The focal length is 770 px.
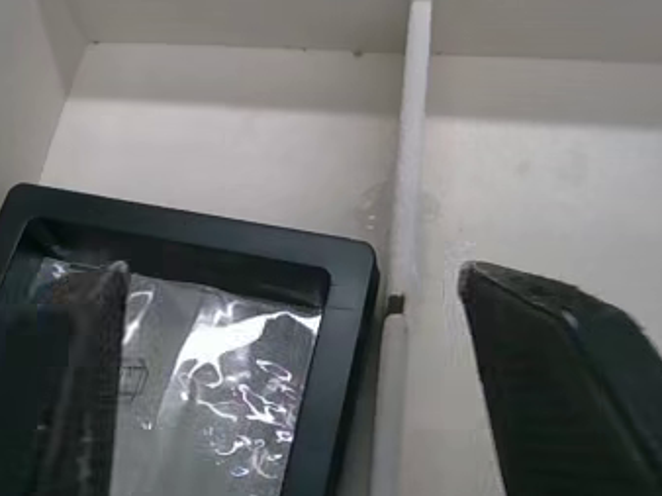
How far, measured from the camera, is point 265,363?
0.13 m

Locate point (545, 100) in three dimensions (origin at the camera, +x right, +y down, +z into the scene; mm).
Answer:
(42, -29, 159)

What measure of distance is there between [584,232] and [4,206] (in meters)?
0.11

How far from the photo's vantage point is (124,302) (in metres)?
0.09

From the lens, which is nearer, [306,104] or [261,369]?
[261,369]

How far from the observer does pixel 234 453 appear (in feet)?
0.42

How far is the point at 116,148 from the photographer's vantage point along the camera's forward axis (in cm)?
16.0

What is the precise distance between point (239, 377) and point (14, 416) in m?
0.07

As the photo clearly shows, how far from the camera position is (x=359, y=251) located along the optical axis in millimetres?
125

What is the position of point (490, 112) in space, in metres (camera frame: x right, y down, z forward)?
(0.032, -0.027, 0.159)

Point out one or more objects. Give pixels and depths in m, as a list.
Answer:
- divider (402, 249): 0.120 m

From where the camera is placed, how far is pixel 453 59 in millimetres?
162

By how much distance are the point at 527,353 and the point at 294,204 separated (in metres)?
0.08

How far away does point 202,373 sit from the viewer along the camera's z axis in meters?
0.14

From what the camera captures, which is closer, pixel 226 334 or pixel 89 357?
pixel 89 357

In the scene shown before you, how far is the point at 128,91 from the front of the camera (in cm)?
16.6

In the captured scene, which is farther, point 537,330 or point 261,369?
point 261,369

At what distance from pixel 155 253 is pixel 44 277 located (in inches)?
0.92
